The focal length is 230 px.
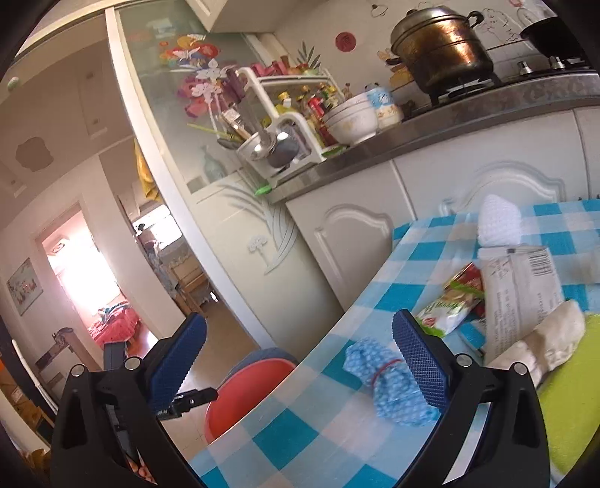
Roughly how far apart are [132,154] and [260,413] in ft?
11.22

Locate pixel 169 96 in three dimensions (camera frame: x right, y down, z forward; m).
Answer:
(-0.473, -0.541, 0.590)

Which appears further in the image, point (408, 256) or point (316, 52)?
point (316, 52)

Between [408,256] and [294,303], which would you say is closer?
[408,256]

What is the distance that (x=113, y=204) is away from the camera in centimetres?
180.5

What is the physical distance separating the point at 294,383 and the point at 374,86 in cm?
103.5

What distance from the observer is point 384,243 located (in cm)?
55.7

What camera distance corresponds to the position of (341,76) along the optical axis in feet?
2.69

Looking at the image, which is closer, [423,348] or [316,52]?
[423,348]

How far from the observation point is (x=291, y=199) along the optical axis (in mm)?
722

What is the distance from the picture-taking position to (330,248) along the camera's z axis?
0.72m

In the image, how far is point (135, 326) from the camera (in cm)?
300.4

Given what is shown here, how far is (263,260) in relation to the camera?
0.79 m

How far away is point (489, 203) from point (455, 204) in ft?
0.50

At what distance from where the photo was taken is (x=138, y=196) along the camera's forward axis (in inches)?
134.41

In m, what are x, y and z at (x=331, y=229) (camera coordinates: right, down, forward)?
(0.085, -0.054, 0.665)

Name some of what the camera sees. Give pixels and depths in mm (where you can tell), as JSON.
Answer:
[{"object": "blue knotted cloth", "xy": [390, 383], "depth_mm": 148}, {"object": "green snack wrapper", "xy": [446, 308], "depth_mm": 191}, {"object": "lime-green mat", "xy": [570, 405]}, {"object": "brass pot", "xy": [443, 49]}, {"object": "paper packet", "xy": [521, 297]}, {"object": "white foam net", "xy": [501, 222]}]

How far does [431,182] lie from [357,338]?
33.0cm
